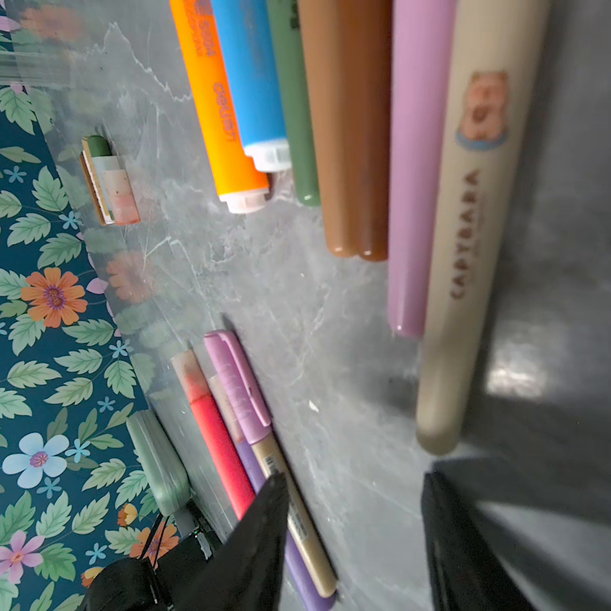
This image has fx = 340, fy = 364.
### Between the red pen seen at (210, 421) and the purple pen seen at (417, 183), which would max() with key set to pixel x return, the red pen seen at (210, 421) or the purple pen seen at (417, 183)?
The purple pen.

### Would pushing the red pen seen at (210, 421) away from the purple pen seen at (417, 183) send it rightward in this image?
No.

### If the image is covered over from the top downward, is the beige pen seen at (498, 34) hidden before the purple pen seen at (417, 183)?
Yes.

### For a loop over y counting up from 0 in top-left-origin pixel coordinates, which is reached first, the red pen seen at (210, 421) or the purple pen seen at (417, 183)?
The purple pen.

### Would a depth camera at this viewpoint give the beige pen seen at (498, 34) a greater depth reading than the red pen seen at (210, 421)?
No.

